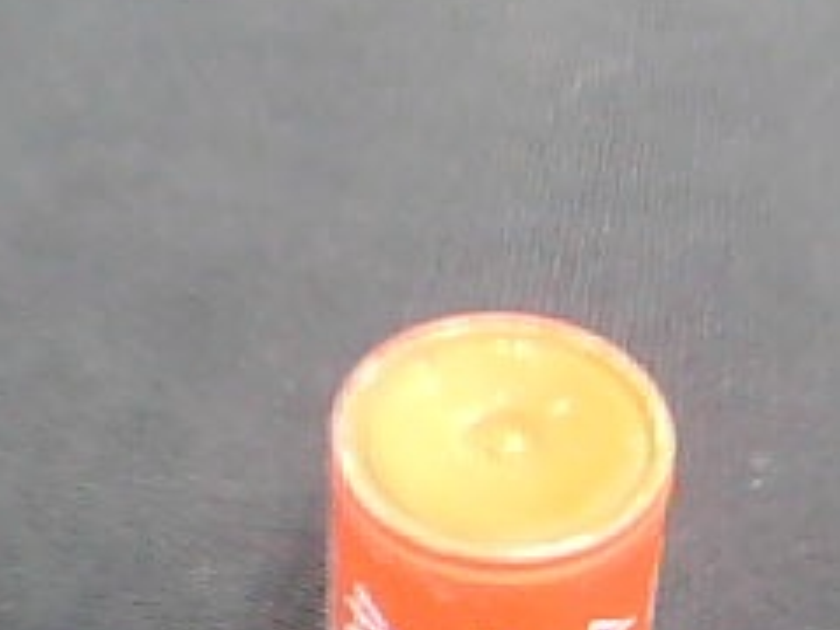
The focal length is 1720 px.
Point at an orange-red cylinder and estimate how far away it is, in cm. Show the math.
Position in the image: (495, 624)
Edge pixels: (328, 618), (654, 627)
Size in pixels = √((654 - 328)² + (627 - 618)²) = 326 px
True size ≈ 4.4 cm
Depth = focal length · true size / size in pixels = 1720 · 4.4 / 326 = 23.2 cm
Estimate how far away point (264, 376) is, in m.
0.35
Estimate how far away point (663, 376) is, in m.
0.36
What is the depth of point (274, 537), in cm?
31.1
